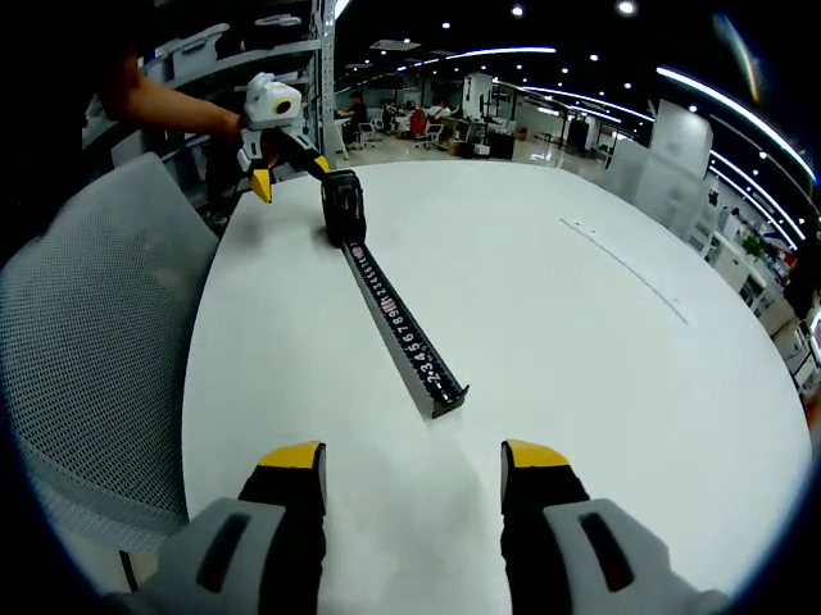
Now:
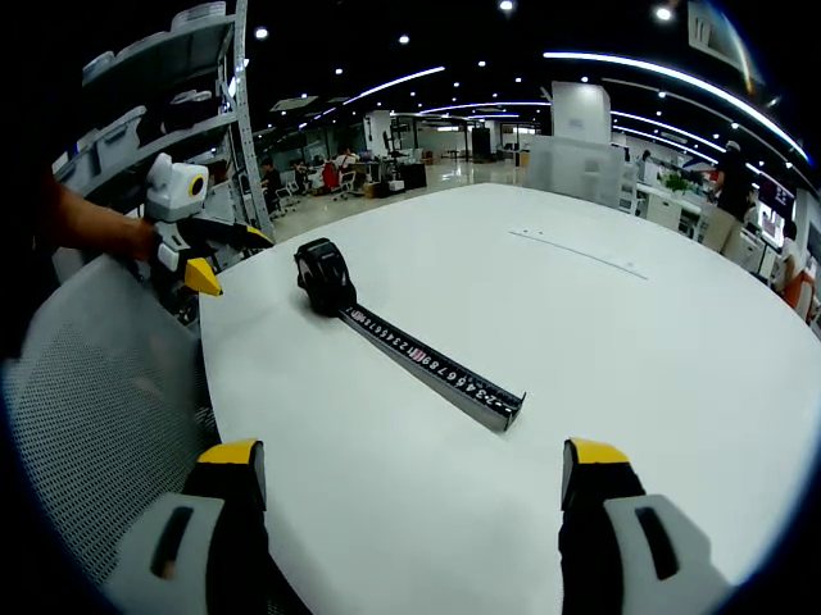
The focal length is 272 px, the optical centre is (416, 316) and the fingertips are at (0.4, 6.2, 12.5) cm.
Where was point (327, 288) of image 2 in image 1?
[338, 218]
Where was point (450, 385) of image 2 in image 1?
[401, 346]
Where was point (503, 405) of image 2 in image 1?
[442, 390]
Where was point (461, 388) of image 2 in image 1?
[409, 354]
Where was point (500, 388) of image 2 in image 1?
[448, 370]
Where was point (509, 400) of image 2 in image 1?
[451, 387]
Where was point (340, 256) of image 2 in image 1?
[359, 191]
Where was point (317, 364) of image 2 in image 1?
[299, 286]
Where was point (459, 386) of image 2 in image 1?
[409, 351]
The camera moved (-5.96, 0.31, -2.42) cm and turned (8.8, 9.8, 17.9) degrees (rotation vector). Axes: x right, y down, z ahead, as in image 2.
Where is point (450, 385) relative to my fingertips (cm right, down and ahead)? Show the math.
In image 1: (401, 346)
Lens distortion: small
Without the rotation = (401, 346) rotated by (-8.8, -9.8, -17.9) degrees = (370, 401)
Disparity in x = 370 − 450 = -80 px
Pixels from centre = 370 − 416 = -46 px
Depth = (focal length × move right − pixels from centre × move ahead) / disparity = (272 × (-5.96) − (-46) × (-2.42)) / (-80) = (-1621.12 − 111.32) / (-80) = -1732.44 / (-80) = 21.7 cm
Right of the camera ≈ 2.9 cm
Down from the camera ≈ 5.6 cm
Offset = (right, down, depth) − fingertips = (2.9, 5.6, 21.7) − (0.4, 6.2, 12.5) = (2.5, -0.6, 9.2) cm
Between the fingers? no
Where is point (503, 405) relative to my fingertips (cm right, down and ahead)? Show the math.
In image 1: (442, 390)
Lens distortion: too large to triangulate
Depth ≈ 18.8 cm
Right of the camera ≈ 6.6 cm
Down from the camera ≈ 6.7 cm
Offset = (right, down, depth) − fingertips = (6.6, 6.7, 18.8) − (0.4, 6.2, 12.5) = (6.2, 0.5, 6.3) cm
Between the fingers? no
